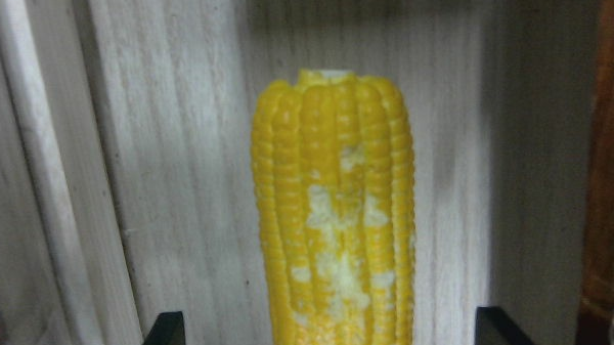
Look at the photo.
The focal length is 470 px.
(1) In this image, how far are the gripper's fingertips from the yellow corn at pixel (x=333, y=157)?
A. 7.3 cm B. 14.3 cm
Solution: A
